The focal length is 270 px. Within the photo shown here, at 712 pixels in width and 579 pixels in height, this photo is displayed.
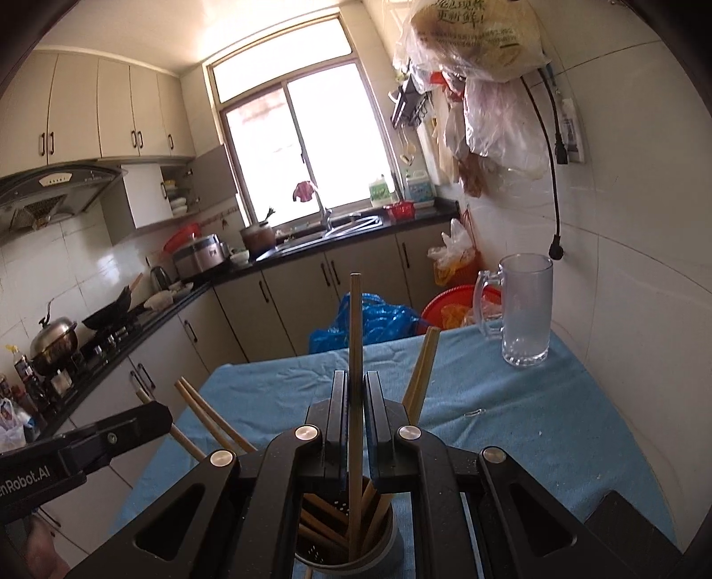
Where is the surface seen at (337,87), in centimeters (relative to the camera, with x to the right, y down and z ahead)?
(-9.2, -158.4, 149.9)

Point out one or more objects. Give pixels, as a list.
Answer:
- holder [347, 548]

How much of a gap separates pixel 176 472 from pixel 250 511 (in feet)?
1.37

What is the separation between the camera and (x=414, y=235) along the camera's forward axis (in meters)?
1.29

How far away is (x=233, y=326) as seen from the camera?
160.4cm

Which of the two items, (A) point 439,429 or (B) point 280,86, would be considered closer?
(A) point 439,429

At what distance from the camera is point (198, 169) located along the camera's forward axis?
1686 mm

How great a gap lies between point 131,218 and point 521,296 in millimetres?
1769

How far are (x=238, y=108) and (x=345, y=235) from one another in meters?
1.49

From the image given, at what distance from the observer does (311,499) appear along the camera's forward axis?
0.554ft

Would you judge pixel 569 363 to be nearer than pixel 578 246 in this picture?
Yes

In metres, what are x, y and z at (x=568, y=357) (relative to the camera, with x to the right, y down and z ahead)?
(0.333, 0.077, 0.314)

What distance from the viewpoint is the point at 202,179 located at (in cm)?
172.0

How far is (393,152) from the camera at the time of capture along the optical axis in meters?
1.59

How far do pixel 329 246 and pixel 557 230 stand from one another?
1.08 m

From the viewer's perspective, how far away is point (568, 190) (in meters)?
0.37

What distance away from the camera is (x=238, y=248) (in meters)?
1.94

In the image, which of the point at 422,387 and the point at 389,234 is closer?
the point at 422,387
